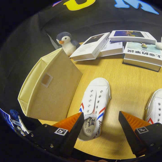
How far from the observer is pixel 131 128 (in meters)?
0.059

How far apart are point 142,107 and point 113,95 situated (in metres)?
0.109

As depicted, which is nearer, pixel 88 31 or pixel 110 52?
pixel 110 52

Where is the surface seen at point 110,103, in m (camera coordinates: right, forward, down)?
(0.093, 0.217, 0.087)

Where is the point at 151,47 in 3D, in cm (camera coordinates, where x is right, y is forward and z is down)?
(26.0, 16.3, -16.5)

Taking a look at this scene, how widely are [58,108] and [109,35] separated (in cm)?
50.6

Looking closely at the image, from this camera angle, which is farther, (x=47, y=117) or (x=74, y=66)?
(x=74, y=66)

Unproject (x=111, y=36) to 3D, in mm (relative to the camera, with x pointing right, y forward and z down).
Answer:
(129, 281, -257)

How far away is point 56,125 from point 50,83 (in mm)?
150

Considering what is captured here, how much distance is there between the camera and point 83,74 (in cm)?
35.5

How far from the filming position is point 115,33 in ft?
0.960

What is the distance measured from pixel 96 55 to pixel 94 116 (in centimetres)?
26.4

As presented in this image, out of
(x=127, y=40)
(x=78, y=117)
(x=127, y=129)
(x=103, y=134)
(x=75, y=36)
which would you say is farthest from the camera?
(x=75, y=36)

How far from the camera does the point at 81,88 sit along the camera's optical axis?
0.315 metres

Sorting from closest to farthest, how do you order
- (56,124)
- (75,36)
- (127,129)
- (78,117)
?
(127,129) < (56,124) < (78,117) < (75,36)

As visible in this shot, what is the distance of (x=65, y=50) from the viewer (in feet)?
1.468

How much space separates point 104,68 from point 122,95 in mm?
153

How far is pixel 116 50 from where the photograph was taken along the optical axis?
25.9 centimetres

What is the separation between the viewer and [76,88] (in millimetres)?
331

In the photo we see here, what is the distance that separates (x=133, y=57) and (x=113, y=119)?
253 millimetres

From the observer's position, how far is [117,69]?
0.267 meters

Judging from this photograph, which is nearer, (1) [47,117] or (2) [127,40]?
(1) [47,117]

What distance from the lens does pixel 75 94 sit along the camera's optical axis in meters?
0.314
